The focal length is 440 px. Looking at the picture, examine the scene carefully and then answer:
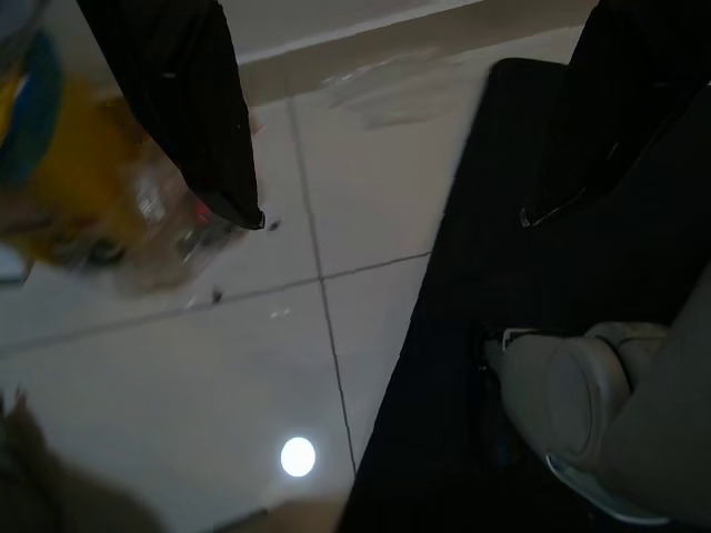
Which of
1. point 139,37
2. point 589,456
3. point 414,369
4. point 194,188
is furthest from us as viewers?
point 414,369

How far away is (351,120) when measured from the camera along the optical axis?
28.72 inches

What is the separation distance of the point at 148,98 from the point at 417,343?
1.804 ft

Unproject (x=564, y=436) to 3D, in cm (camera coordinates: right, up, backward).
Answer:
(12.7, -10.0, -26.5)

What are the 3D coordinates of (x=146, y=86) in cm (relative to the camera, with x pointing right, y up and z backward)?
(-3.2, 2.9, -6.7)

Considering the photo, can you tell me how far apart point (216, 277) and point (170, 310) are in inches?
3.36

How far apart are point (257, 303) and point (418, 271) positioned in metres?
0.239

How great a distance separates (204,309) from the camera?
0.657m

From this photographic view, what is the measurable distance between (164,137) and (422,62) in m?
0.767

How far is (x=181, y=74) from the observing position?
0.067m

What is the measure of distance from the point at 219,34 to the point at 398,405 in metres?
0.544

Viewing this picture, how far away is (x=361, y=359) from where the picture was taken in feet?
1.973

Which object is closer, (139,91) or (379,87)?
(139,91)

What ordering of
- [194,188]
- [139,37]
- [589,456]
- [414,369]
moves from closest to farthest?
[139,37], [194,188], [589,456], [414,369]

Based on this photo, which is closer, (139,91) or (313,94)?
(139,91)

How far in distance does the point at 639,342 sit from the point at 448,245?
394 millimetres

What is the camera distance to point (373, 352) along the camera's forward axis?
1.976ft

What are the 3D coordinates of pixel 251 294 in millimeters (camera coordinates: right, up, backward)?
(-154, -32, -649)

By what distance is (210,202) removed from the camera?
0.096 meters

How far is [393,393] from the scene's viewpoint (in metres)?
0.576

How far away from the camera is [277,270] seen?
2.142 ft

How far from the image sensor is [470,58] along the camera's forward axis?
2.443 ft

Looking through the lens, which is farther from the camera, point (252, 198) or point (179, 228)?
point (179, 228)
